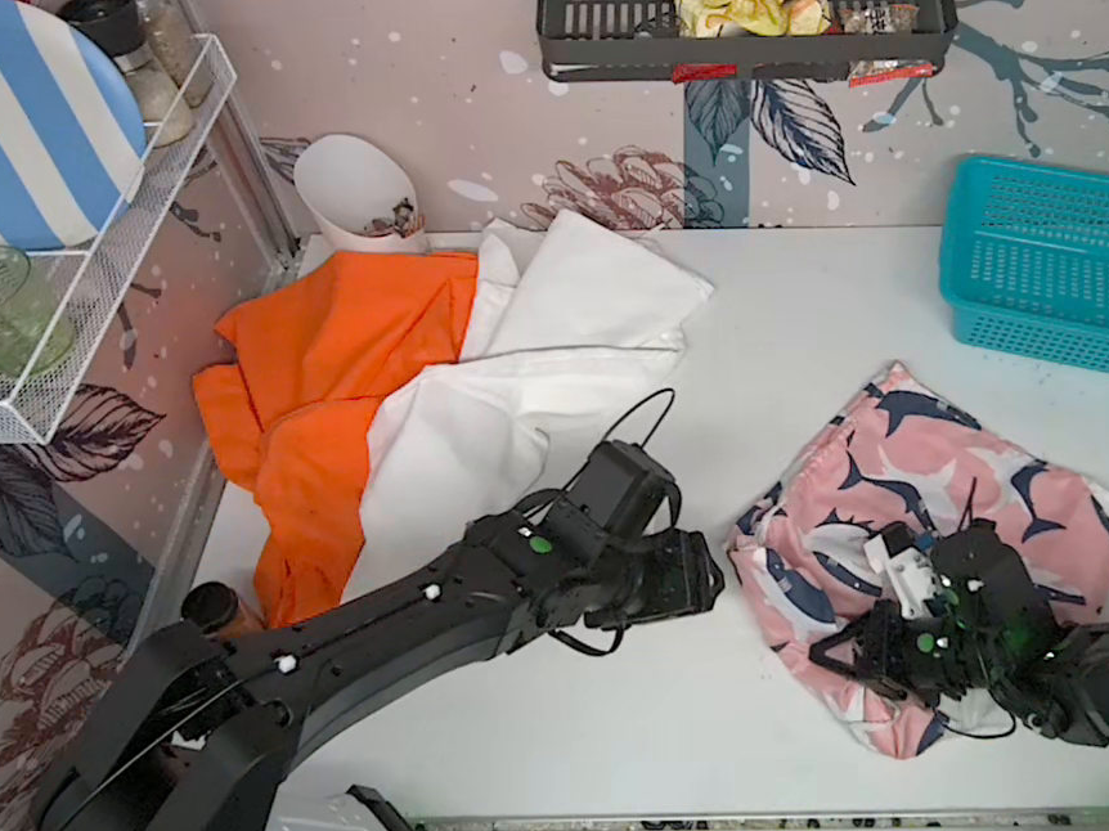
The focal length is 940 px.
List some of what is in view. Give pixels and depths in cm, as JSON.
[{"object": "white patterned cup", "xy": [360, 200], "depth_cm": 112.3}, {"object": "orange cloth", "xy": [305, 371], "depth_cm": 107.5}]
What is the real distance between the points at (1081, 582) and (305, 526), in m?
0.76
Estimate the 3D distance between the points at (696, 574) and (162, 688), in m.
0.42
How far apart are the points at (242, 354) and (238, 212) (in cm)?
21.7
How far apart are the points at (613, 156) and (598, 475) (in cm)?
61.9
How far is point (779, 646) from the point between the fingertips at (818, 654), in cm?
3.7
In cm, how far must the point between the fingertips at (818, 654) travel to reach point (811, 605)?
6.3
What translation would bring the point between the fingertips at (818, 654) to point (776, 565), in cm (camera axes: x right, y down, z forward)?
-4.2, -9.0, -2.8
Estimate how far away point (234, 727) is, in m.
0.42
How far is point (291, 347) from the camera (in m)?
1.11
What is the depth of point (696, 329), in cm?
113.7
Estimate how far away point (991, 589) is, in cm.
70.4
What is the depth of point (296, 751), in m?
0.43
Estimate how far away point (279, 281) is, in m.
1.28
